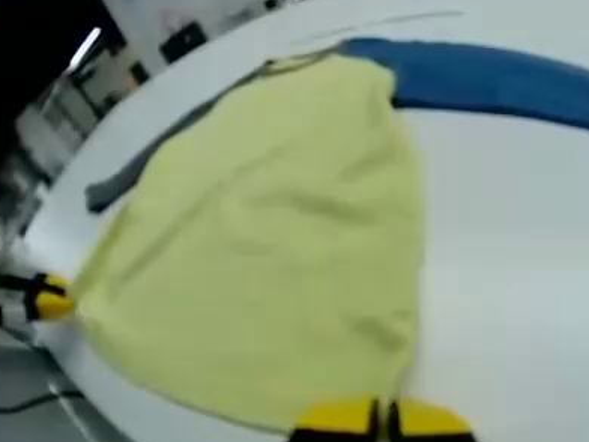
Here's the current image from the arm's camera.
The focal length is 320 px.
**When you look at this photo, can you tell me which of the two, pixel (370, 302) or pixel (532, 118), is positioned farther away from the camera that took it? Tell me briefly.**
pixel (532, 118)

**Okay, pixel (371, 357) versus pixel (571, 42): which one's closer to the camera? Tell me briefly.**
That's pixel (371, 357).

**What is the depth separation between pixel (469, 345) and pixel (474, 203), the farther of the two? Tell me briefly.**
by 0.040 meters

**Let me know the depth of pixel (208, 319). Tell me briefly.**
The depth is 0.184 meters.

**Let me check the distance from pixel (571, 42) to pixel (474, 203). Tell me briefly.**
approx 0.283 meters

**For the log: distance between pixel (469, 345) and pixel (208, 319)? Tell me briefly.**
The distance is about 0.148 meters.

